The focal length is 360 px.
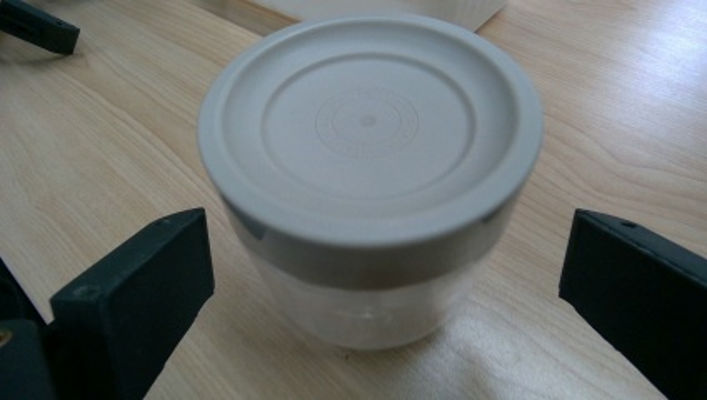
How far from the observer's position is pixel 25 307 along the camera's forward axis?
0.491ft

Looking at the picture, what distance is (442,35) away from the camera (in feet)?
0.327

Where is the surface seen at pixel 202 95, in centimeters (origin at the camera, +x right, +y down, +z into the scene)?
(-9.4, -6.5, 22.7)

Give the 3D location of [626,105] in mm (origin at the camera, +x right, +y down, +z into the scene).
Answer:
(155, -53, 204)

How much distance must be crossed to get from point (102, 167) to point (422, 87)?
0.184 metres

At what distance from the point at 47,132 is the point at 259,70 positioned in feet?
0.641

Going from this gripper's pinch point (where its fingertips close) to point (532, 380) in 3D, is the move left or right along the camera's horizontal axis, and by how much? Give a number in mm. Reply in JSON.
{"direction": "right", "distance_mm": 54}

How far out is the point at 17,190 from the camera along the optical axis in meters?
0.188

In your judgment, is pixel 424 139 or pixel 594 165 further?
pixel 594 165

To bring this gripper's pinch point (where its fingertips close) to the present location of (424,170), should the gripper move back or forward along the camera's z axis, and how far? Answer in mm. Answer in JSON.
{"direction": "back", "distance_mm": 33}

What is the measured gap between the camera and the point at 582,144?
188 mm

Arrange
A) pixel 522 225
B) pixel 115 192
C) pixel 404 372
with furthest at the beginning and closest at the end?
pixel 115 192, pixel 522 225, pixel 404 372

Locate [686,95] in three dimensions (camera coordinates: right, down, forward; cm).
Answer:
(19.1, -5.9, 20.6)

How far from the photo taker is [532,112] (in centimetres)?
8.0

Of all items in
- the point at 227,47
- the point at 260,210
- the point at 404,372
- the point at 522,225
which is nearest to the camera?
the point at 260,210

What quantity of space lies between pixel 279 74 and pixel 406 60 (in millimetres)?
35

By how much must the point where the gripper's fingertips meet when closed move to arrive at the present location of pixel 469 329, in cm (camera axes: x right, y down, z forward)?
(3.5, 4.3, 2.5)

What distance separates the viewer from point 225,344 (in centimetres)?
13.8

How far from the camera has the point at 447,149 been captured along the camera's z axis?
83 mm

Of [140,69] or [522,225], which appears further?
[140,69]

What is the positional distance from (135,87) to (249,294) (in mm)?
173

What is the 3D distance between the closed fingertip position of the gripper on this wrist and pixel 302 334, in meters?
0.059

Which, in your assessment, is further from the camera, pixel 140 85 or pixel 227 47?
pixel 227 47

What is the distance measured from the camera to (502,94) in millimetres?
85

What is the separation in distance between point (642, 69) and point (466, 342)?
8.30 inches

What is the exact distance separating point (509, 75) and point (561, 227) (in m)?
0.101

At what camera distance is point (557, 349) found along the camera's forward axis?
13.1cm
